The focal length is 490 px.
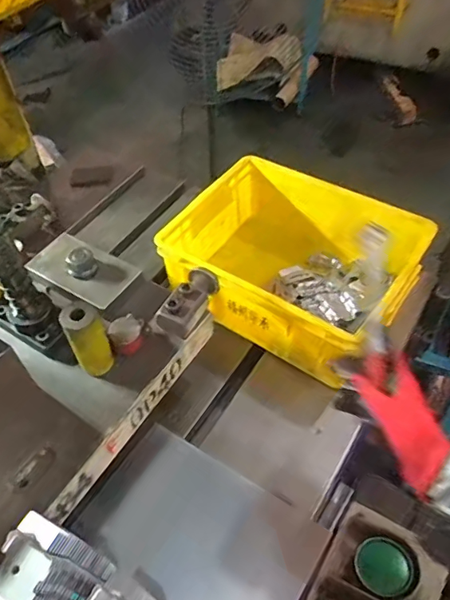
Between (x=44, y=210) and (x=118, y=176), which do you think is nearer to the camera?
(x=44, y=210)

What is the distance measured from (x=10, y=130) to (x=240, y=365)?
19.15 inches

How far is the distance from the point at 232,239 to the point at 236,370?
0.864 feet

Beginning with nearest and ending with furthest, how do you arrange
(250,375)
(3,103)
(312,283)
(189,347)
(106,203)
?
(3,103)
(189,347)
(250,375)
(312,283)
(106,203)

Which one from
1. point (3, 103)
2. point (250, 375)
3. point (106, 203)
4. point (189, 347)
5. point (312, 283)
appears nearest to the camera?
point (3, 103)

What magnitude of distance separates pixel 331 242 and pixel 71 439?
559mm

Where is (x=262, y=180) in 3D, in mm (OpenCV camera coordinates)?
(64, -209, 865)

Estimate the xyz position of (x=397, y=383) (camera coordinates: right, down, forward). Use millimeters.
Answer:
(169, 82, 491)

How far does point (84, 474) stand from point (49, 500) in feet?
0.14

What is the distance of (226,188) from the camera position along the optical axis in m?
0.88

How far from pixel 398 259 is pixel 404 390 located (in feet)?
1.20

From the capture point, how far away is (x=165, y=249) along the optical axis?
74.2 cm

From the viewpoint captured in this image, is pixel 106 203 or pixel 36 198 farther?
pixel 106 203

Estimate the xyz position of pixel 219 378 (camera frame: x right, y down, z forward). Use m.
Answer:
(-0.009, 0.116, 0.726)

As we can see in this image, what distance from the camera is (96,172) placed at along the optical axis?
1057 millimetres

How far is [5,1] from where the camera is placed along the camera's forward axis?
14.3cm

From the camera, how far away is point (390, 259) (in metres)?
0.81

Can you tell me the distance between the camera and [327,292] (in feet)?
2.51

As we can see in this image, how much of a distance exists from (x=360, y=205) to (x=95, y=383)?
1.627 feet

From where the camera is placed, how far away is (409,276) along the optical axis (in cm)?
69.1

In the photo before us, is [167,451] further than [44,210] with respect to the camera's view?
No

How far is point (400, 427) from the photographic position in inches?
18.27

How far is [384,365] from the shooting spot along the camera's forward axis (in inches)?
19.62
